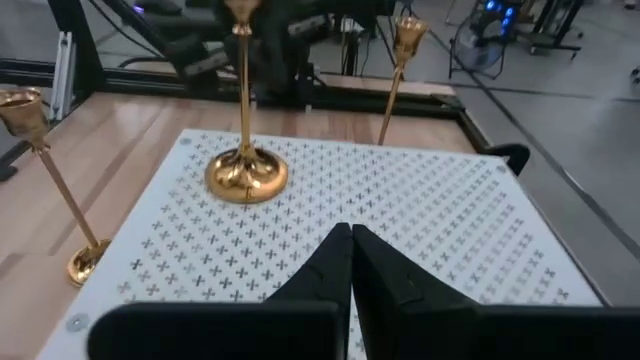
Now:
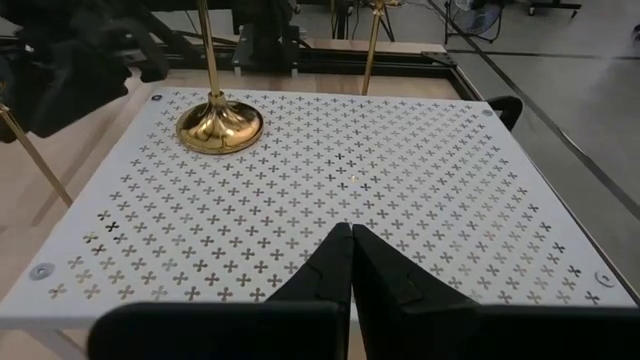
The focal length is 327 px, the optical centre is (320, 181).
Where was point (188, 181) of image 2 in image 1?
[216, 230]
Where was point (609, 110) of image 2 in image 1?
[609, 150]
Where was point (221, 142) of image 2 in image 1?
[246, 192]
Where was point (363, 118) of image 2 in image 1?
[382, 170]
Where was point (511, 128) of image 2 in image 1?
[518, 174]
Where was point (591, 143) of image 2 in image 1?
[592, 182]
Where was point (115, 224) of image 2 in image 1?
[147, 274]
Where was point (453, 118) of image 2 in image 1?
[468, 174]
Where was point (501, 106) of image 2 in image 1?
[509, 152]
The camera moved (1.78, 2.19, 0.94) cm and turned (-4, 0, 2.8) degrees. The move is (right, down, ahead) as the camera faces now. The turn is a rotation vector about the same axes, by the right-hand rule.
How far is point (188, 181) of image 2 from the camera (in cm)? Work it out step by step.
Match in image 1: (216, 230)
Lens distortion: small
With the camera's turn undone = (216, 230) rotated by (4, 0, -2.8) degrees = (219, 212)
Disparity in x = 219 - 188 = 31 px
Pixels from centre = 219 - 320 = -101 px
Depth = (focal length × move right - pixels from centre × move ahead) / disparity = (327 × 1.78 - (-101) × 0.94) / 31 = (582.06 - (-94.94)) / 31 = 677 / 31 = 21.8 cm
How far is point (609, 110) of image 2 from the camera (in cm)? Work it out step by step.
Match in image 1: (609, 150)
Lens distortion: small
With the camera's turn undone = (609, 150) rotated by (4, 0, -2.8) degrees = (610, 112)
Disparity in y = 112 - 110 = 2 px, too small to triangulate
Depth ≈ 238.4 cm
